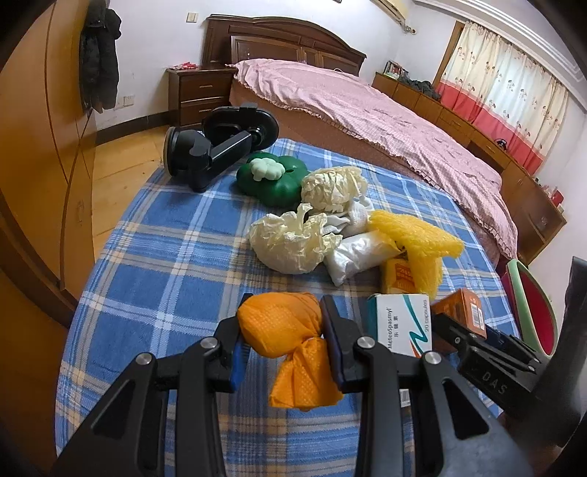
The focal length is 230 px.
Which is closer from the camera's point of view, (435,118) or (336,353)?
(336,353)

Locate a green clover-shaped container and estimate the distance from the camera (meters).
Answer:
(271, 180), 0.231 meters

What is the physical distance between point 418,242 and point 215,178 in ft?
0.765

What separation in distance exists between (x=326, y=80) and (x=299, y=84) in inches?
22.38

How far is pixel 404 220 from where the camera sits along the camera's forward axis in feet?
0.628

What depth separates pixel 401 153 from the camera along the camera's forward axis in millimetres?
782

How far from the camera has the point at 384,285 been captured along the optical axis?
192 millimetres

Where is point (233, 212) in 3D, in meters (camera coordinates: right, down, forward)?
(-0.060, -0.031, 0.228)

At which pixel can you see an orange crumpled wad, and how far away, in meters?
(278,323), 0.086 meters

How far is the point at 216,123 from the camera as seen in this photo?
0.903 ft

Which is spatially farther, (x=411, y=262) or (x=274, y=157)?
(x=274, y=157)

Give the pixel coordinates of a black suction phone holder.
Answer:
[219, 143]

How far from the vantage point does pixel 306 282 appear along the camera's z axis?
0.193 metres

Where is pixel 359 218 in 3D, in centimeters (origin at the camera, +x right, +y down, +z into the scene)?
(6.6, -2.4, 21.0)

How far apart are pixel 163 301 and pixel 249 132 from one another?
219 millimetres

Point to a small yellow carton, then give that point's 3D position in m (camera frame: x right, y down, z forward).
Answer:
[397, 275], at (0.100, 0.031, 0.194)

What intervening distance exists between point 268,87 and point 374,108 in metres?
0.704

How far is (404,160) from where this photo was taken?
761 millimetres

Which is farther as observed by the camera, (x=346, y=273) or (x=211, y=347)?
(x=346, y=273)

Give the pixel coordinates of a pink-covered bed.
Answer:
(367, 109)

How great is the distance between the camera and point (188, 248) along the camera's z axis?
187 millimetres

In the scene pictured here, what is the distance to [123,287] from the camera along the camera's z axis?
0.480ft

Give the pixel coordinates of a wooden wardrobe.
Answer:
(37,165)
